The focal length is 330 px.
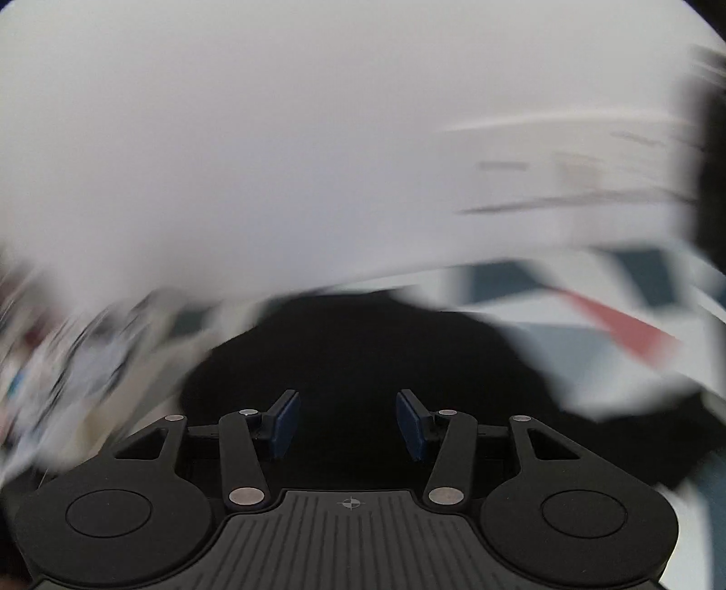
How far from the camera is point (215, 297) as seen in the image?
483 millimetres

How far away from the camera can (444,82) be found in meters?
0.246

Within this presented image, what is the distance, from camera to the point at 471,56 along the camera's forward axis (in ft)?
0.730

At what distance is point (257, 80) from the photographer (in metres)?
0.270

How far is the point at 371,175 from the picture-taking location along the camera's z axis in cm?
32.4

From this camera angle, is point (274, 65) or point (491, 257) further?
point (491, 257)

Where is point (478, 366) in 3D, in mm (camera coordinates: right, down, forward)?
(103, 39, 249)

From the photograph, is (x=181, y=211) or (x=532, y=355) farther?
(x=181, y=211)

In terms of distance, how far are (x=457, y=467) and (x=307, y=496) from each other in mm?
32

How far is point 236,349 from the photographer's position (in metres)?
0.371

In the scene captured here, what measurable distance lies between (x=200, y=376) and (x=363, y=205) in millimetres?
253

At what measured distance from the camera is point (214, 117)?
0.992ft

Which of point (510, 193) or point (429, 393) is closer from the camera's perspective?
point (429, 393)

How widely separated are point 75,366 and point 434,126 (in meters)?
0.720

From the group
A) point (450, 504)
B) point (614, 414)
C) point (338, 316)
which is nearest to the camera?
point (450, 504)

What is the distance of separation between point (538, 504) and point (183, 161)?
0.434 metres

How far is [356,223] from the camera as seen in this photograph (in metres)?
0.364

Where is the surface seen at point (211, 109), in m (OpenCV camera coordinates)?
(-0.143, -0.222, 0.296)

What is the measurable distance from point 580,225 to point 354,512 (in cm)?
37.4

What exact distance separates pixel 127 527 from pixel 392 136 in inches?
13.24

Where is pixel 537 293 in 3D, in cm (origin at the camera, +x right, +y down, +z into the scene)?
(17.9, -2.2, 28.2)

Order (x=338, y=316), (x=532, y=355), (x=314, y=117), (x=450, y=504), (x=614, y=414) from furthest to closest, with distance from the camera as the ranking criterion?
(x=338, y=316) > (x=314, y=117) > (x=532, y=355) > (x=614, y=414) > (x=450, y=504)

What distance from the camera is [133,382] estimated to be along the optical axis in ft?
1.319
